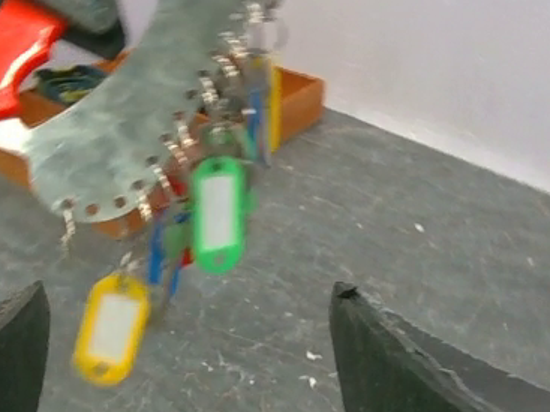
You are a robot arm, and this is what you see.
Seen from the camera, the spot at pixel column 340, row 188 lies at a depth of 67.9 cm.
The picture puts the spot at pixel column 50, row 26 at a depth of 23.3 cm.
The depth of the spot at pixel column 475, row 378 is 9.6 cm.
Looking at the spot at pixel column 224, row 8 and the spot at pixel column 292, row 60, the camera sits closer to the spot at pixel column 224, row 8.
Taking depth into account, the spot at pixel column 475, row 378 and the spot at pixel column 375, row 86 are 74.3 cm apart.
The distance between the lens and the spot at pixel column 53, row 232 is 58.6 cm.
The camera is separated from the spot at pixel column 375, row 86 by 81.4 cm.
The segment joining the spot at pixel column 53, row 232 and the spot at pixel column 224, row 8 has a length of 40.3 cm.
